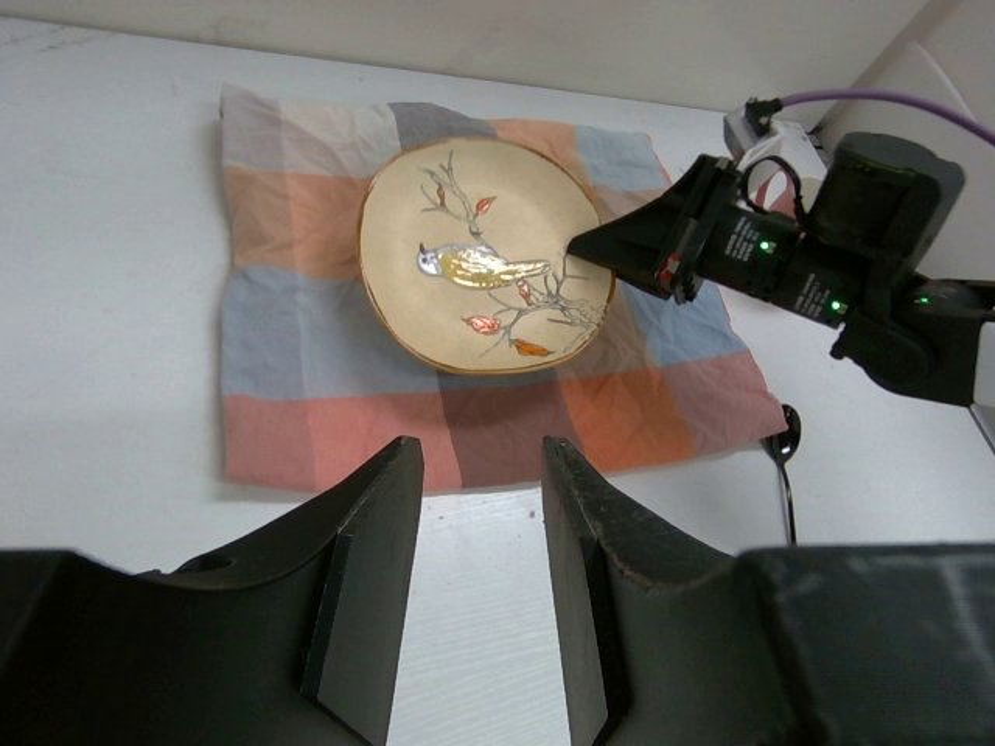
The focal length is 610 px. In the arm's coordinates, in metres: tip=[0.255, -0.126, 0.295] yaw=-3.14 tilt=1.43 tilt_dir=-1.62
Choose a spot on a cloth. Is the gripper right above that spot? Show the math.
Cloth: at (319, 387)
Going straight down, the gripper lands at: (353, 627)
Error right in the picture ≈ -0.044 m
Error up in the picture ≈ 0.158 m
Picture right, in the arm's axes = (cos(yaw), sin(yaw)) = (cos(-3.14), sin(-3.14)) = (-1.000, -0.002)
Picture up, in the arm's axes = (-sin(yaw), cos(yaw)) = (0.002, -1.000)
Move = error right · picture right + error up · picture up = -0.044 · (-1.000, -0.002) + 0.158 · (0.002, -1.000) = (0.044, -0.158) m
New position = tip + move = (0.255, -0.126) + (0.044, -0.158) = (0.299, -0.284) m
Distance to move = √(0.044² + (-0.158)²) = 0.164 m
Lined up (within 0.02 m)? 0.164 ≥ 0.02, so no
